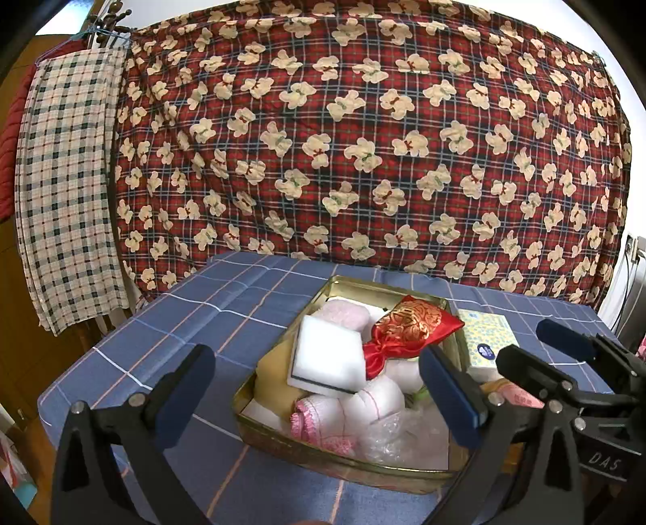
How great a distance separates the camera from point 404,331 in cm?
21.6

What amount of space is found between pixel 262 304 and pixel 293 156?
1.029 feet

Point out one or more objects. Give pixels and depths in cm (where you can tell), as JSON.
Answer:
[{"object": "white foam block", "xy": [327, 355], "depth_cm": 17.5}, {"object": "checked cloth", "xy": [68, 194]}, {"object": "bear-print quilt", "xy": [363, 141], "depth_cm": 44.0}, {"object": "gold rectangular tin", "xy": [245, 397], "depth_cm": 19.5}, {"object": "pink towel roll", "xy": [343, 315], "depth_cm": 31.6}]

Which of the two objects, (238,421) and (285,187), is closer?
(238,421)

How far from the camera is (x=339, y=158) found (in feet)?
1.51

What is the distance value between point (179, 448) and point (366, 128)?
0.57 metres

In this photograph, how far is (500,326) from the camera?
10.69 inches

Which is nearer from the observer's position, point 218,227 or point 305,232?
point 305,232

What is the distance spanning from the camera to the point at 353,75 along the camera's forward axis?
0.39 meters

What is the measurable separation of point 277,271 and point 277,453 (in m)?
0.40

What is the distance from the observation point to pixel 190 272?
2.279ft

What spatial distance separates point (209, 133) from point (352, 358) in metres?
0.58

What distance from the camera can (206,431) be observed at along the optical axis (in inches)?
7.23

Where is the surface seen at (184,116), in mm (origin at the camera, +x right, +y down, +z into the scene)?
(-338, -408, 468)

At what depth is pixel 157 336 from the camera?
0.29m

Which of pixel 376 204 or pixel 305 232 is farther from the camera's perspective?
pixel 305 232

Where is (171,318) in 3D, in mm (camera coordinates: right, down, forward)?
(-227, 66, 336)

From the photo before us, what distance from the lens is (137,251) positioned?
67.0cm
